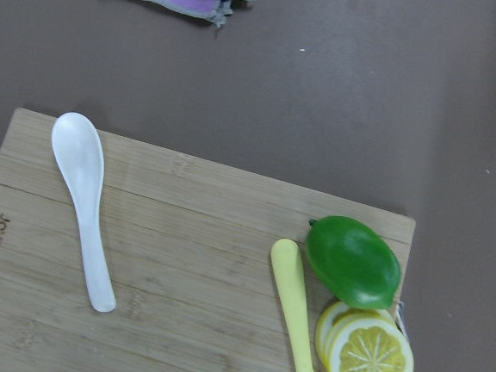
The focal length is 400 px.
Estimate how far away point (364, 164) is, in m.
0.327
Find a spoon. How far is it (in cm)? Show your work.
Position in the image: (76, 140)
Endpoints: (68, 113), (115, 302)
Size in pixels = √((115 - 68)² + (302 - 113)²) = 195 px
Physical size ≈ 14.4 cm
Distance = focal length · physical size / size in pixels = 400 · 14.4 / 195 = 29.5 cm
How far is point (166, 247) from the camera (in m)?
0.302
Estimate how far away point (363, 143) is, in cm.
32.9
